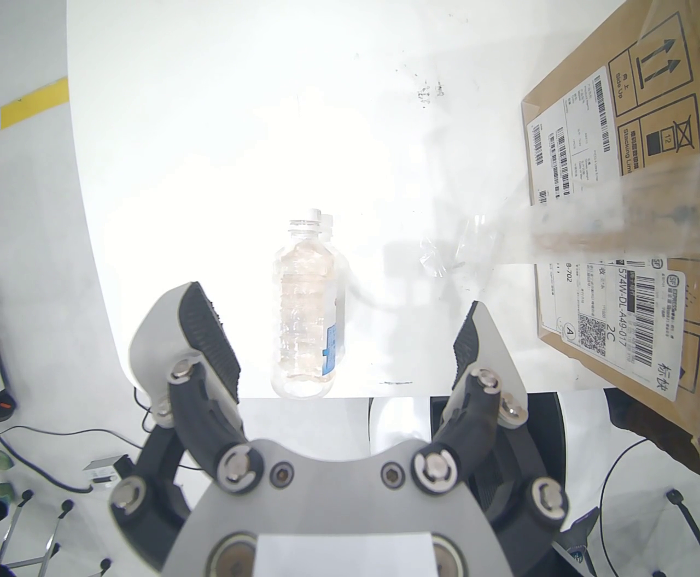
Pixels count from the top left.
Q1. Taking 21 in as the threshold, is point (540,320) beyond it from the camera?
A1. no

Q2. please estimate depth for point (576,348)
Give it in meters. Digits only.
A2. 0.214

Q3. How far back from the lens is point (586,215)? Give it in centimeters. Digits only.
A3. 18.3

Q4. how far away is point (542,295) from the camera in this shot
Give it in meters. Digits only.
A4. 0.254

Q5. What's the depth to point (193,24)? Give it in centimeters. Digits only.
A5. 25.0

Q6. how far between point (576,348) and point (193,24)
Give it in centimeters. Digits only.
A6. 48.9

